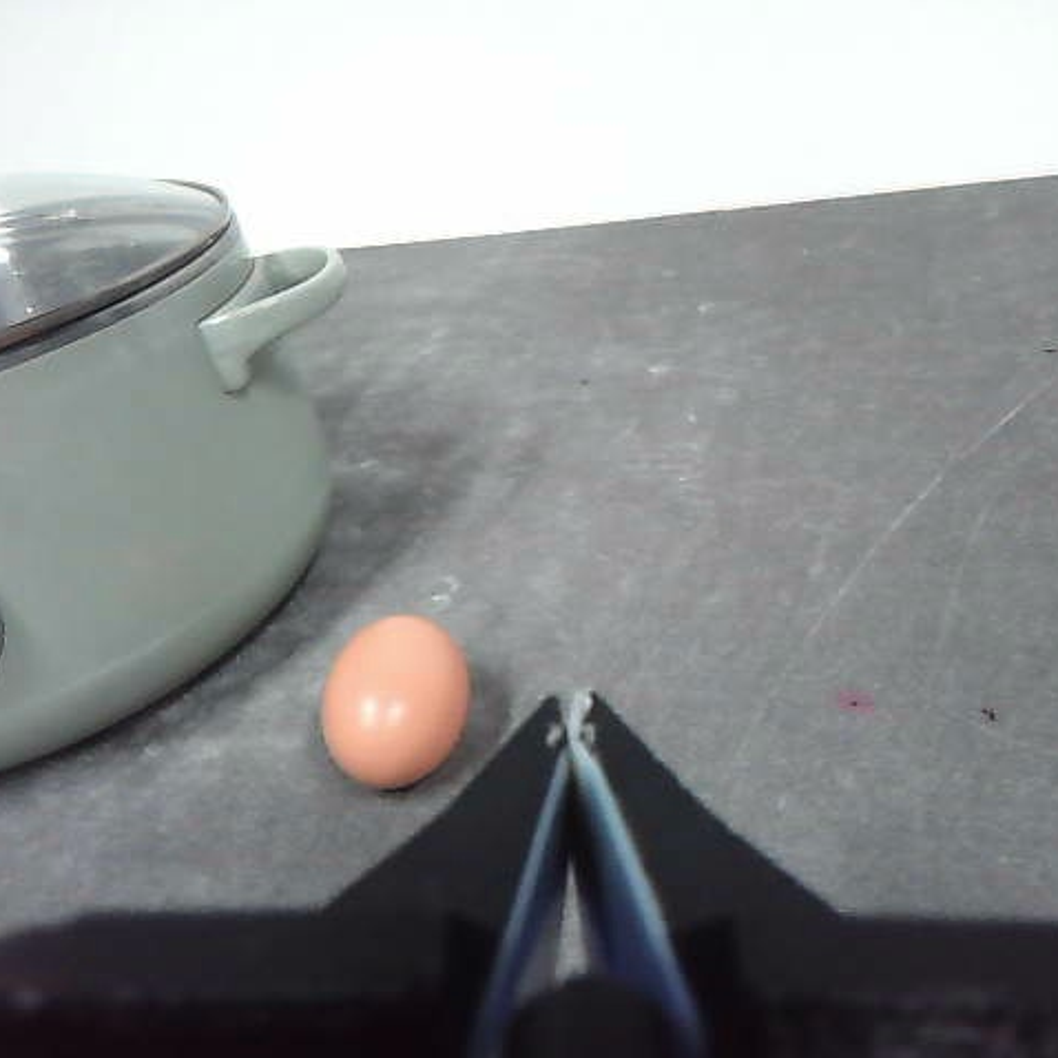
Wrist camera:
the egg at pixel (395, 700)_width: 1.7 in.
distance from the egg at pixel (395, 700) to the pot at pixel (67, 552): 4.2 in.
